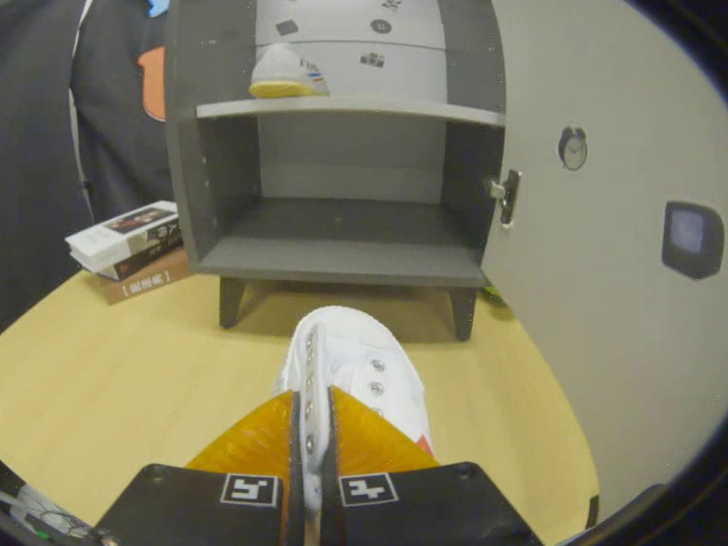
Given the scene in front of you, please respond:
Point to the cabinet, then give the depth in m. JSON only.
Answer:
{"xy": [344, 109], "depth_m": 0.276}

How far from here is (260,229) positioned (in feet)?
1.331

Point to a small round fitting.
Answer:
(572,148)

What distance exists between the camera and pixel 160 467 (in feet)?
0.193

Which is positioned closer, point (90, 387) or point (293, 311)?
point (90, 387)

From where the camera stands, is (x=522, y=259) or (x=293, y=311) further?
(x=293, y=311)

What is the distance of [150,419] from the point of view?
0.783 feet

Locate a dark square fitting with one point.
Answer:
(692,240)

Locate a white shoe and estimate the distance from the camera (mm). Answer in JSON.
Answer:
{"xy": [368, 370], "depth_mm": 164}

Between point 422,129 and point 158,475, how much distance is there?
0.584 meters

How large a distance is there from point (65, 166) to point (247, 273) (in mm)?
808

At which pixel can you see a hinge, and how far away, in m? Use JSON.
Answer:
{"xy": [507, 194], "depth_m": 0.277}

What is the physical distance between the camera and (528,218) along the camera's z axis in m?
0.252

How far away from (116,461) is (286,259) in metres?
0.312

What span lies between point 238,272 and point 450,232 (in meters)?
0.285

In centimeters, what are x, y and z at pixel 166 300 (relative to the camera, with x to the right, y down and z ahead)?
(-31.5, 5.1, 43.9)

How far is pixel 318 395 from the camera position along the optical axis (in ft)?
0.425

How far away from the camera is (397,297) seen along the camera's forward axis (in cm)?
49.9

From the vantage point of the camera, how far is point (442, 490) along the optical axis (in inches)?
2.51

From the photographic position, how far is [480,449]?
0.835ft

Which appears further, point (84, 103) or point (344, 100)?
point (84, 103)

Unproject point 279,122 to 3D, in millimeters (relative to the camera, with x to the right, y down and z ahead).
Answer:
(-134, -302, 479)
